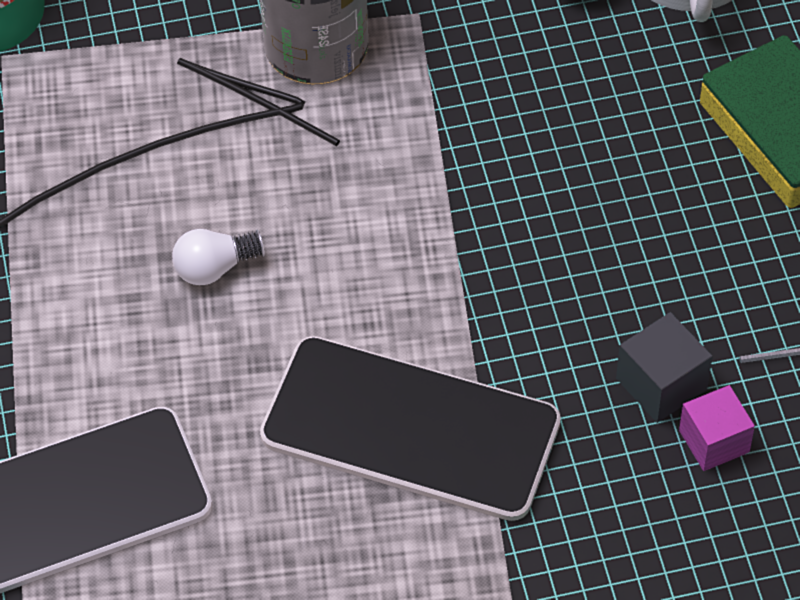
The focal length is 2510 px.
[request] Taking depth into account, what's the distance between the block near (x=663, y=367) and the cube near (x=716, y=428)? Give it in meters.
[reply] 0.05 metres
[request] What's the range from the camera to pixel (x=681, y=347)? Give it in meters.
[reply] 1.42 metres
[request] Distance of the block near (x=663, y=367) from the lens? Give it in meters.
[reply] 1.42 metres
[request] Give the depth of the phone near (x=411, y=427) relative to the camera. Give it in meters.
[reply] 1.43 metres
